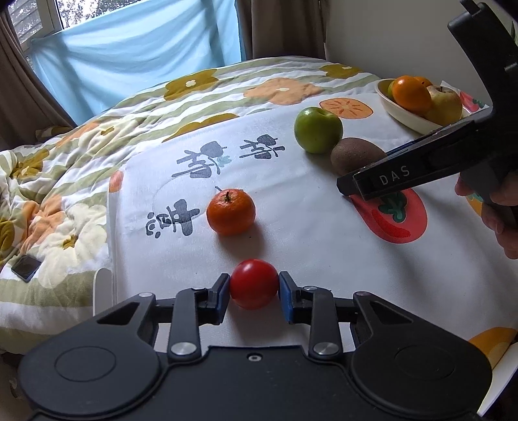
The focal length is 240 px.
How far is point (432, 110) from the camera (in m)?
0.246
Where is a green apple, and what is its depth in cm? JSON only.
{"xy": [319, 129], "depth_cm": 22.4}
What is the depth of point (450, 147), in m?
0.085
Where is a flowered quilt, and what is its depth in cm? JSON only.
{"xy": [56, 185], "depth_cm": 65.7}
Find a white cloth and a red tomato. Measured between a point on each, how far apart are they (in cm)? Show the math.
White cloth: at (452, 277), depth ≈ 14.7 cm
Red tomato: at (254, 279), depth ≈ 13.7 cm
Difference across the image ≈ 16.5 cm
Depth difference = 14.7 − 13.7 = 1.0 cm
Total distance = √(difference across the image² + depth difference²) = √(16.5² + 1.0²) = 16.5 cm
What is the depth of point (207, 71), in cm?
101.9
